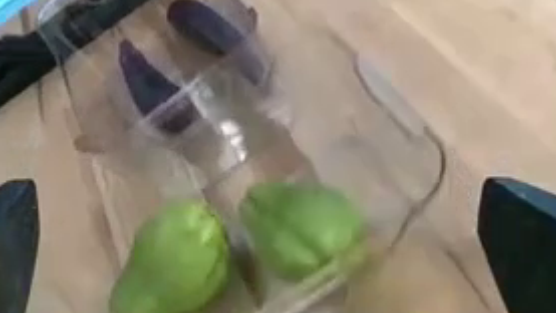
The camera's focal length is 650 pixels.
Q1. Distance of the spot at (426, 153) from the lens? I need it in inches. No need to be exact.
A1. 19

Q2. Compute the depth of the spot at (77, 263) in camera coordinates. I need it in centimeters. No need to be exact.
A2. 56

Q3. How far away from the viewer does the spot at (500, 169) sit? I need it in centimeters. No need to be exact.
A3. 45

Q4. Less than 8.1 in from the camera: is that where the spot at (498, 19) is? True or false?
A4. False

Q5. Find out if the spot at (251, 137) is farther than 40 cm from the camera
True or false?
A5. True

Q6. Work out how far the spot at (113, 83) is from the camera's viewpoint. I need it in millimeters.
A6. 682

